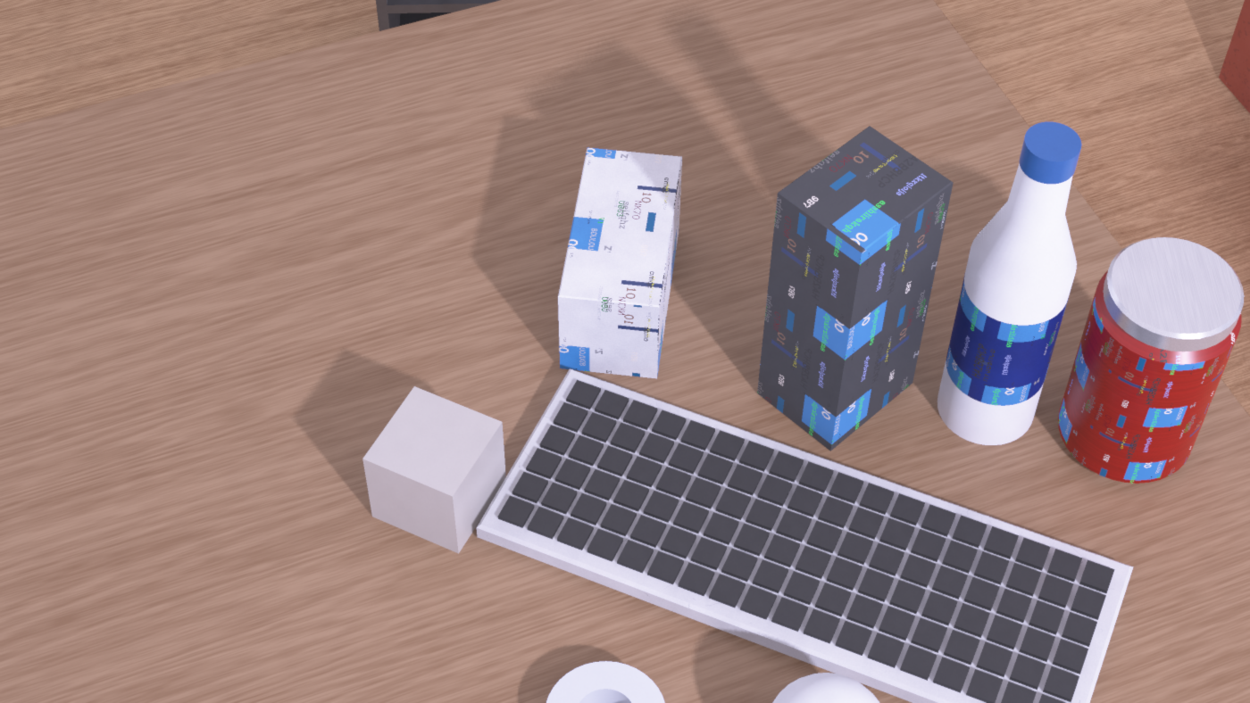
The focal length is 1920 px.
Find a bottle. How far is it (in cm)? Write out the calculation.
Location: (1013, 297)
Edges: (966, 268), (1068, 297)
Span in the image = √((1068 − 966)² + (297 − 268)²) = 106 px
True span ≈ 5.9 cm
Distance from the camera = focal length × true span ÷ span in the image = 1920 × 5.9 ÷ 106 = 106.9 cm
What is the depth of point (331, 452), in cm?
117.1
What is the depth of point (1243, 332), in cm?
235.7
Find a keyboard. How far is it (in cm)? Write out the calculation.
Location: (804, 553)
Edges: (518, 457), (1102, 662)
Span in the image = √((1102 − 518)² + (662 − 457)²) = 619 px
True span ≈ 35.6 cm
Distance from the camera = focal length × true span ÷ span in the image = 1920 × 35.6 ÷ 619 = 110.4 cm
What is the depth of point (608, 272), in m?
1.170
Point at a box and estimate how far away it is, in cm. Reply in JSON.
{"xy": [850, 285], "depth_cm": 105.8}
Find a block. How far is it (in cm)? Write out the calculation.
Location: (436, 468)
Edges: (407, 531), (461, 405)
Span in the image = √((461 − 407)² + (531 − 405)²) = 137 px
True span ≈ 8.2 cm
Distance from the camera = focal length × true span ÷ span in the image = 1920 × 8.2 ÷ 137 = 114.9 cm
